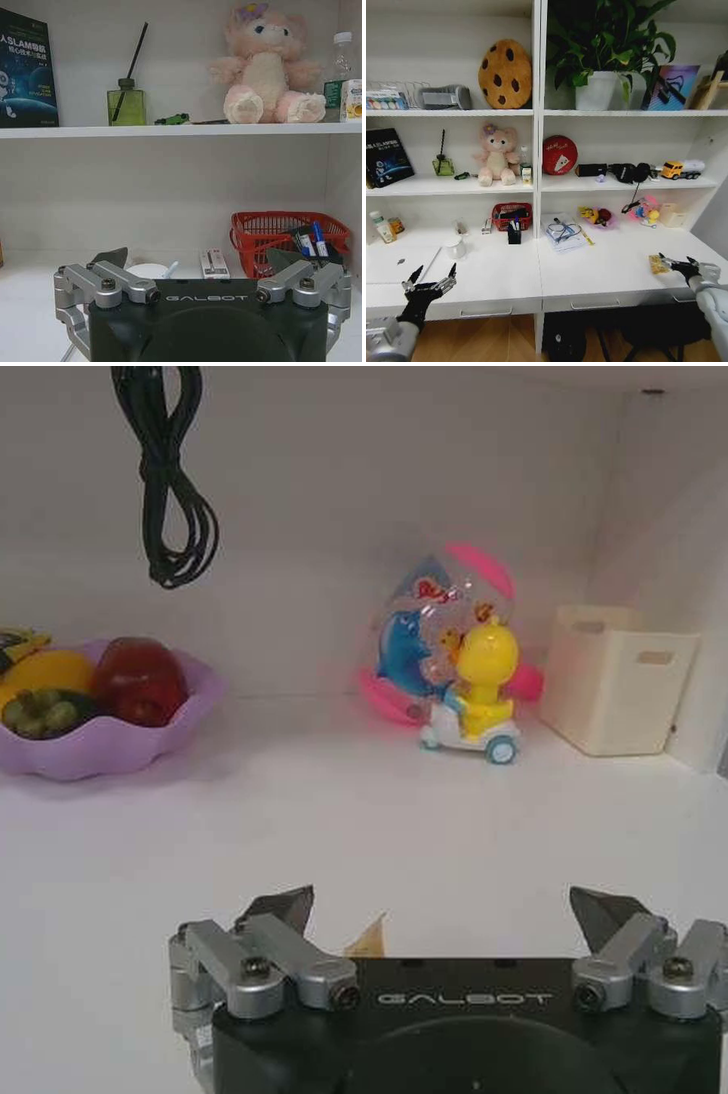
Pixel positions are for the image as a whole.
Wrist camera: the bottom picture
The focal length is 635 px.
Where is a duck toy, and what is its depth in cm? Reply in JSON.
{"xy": [488, 662], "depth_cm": 52.9}
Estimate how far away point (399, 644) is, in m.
0.566
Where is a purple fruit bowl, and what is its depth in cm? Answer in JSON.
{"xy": [67, 713], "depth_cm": 43.6}
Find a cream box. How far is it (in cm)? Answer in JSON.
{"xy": [620, 678], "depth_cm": 56.4}
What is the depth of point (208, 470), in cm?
55.7
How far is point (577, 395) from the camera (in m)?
0.635
